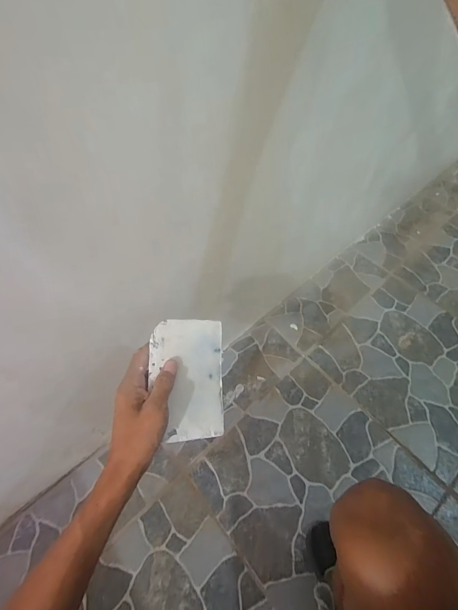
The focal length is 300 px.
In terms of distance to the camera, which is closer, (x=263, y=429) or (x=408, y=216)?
(x=263, y=429)

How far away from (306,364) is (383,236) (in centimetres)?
53.7

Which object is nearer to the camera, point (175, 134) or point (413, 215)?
point (175, 134)

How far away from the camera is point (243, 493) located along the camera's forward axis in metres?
0.654

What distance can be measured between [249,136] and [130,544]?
2.541 ft

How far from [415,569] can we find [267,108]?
49.4 cm

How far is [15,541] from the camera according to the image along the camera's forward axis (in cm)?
63.9

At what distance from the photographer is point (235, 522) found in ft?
2.062

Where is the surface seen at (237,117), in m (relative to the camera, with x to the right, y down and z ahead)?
(0.011, -0.223, 0.346)

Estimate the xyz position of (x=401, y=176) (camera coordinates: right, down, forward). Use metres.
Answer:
(0.518, -0.389, 0.865)

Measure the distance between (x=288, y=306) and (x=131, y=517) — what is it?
0.622 m

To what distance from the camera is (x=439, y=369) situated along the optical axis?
0.755 m

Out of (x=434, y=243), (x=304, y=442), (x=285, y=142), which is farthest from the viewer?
(x=434, y=243)

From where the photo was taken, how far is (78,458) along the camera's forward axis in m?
0.646

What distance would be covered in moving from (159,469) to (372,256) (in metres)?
0.855

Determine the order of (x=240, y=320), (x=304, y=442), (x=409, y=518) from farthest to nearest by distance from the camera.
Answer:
(x=240, y=320)
(x=304, y=442)
(x=409, y=518)

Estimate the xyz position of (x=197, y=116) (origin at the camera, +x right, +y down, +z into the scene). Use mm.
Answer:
(-34, -204, 314)

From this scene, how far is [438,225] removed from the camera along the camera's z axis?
0.992 metres

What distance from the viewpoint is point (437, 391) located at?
0.729 metres

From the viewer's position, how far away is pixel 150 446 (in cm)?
31.9

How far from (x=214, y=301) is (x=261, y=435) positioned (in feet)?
1.126

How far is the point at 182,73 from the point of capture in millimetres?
284

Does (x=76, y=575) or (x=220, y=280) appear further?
(x=220, y=280)
